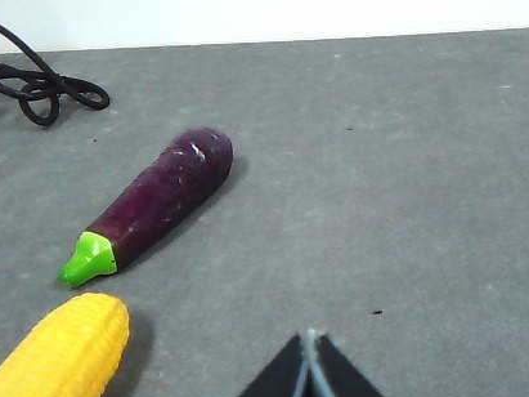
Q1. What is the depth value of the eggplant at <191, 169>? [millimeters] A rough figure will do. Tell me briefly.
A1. I'd estimate 388 millimeters.

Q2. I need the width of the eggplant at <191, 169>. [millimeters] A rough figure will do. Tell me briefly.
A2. I'd say 36 millimeters.

